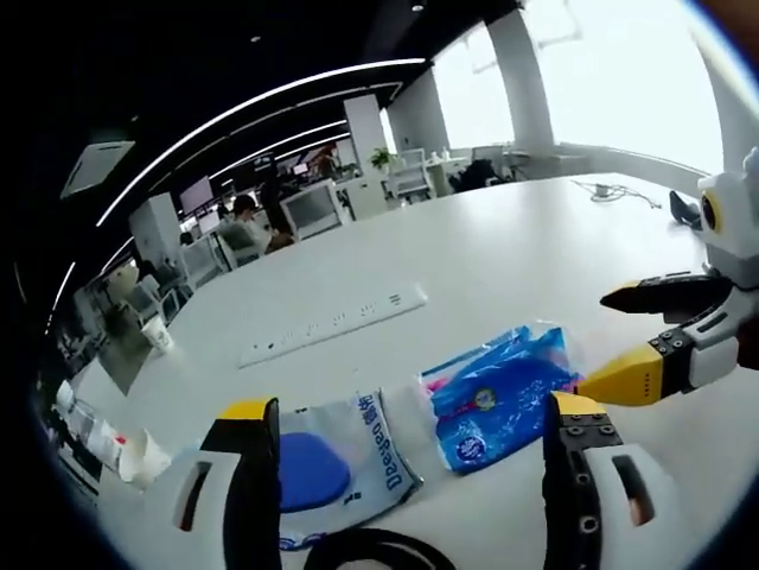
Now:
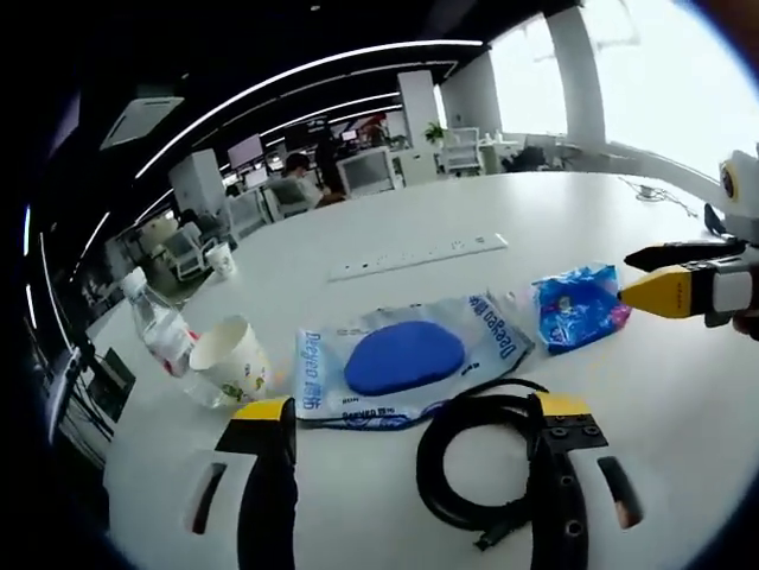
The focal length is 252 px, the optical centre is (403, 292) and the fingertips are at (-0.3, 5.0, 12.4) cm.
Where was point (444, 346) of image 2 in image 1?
[325, 466]
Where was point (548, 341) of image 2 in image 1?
[453, 462]
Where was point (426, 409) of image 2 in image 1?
[306, 538]
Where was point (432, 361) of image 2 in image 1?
[311, 486]
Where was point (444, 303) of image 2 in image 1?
[330, 408]
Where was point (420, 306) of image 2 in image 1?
[305, 412]
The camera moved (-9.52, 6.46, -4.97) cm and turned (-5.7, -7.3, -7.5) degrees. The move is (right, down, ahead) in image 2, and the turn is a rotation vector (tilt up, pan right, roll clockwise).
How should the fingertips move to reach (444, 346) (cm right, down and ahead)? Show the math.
Match in image 1: (325, 466)
Lens distortion: too large to triangulate
Depth: about 22.6 cm
Right of the camera = (x - centre x) * depth / focal length = (444 - 403) * 22.6 / 252 = 3.7 cm
Down from the camera = (y - centre y) * depth / focal length = (346 - 292) * 22.6 / 252 = 4.8 cm
Offset = (right, down, depth) - fingertips = (3.7, 4.8, 22.6) - (-0.3, 5.0, 12.4) = (4.0, -0.2, 10.2) cm
Between the fingers? no
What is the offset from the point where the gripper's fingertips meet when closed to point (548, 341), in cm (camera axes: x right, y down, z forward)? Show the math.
Match in image 1: (453, 462)
Lens distortion: too large to triangulate
Depth: about 20.2 cm
Right of the camera: about 13.4 cm
Down from the camera: about 4.5 cm
Offset = (right, down, depth) - fingertips = (13.4, 4.5, 20.2) - (-0.3, 5.0, 12.4) = (13.7, -0.5, 7.8) cm
Between the fingers? no
